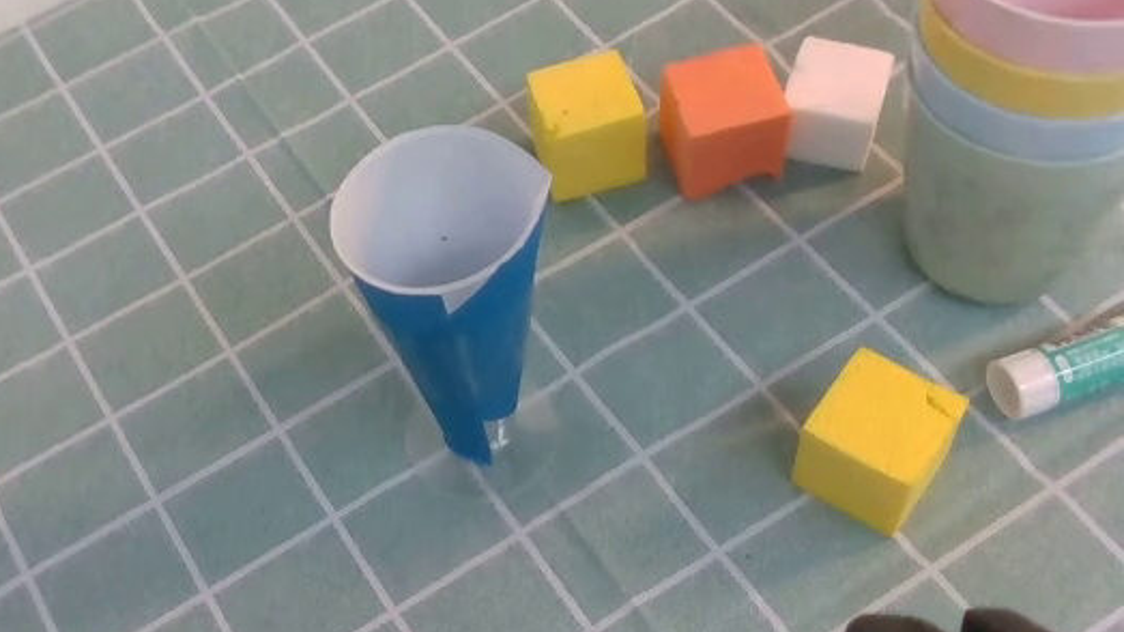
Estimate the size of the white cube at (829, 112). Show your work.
Physical size ≈ 4.3 cm
Opposite edges: (816, 162), (848, 44)
Apparent size = √((848 − 816)² + (162 − 44)²) = 122 px
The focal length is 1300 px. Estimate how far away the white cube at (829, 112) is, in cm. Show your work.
Distance from the camera = focal length × physical size ÷ apparent size = 1300 × 4.3 ÷ 122 = 45.8 cm
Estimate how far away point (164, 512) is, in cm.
44.0
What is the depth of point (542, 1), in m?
0.543
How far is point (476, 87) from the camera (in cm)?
52.2
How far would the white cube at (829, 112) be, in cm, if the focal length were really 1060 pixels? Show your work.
Distance from the camera = focal length × physical size ÷ apparent size = 1060 × 4.3 ÷ 122 = 37.4 cm
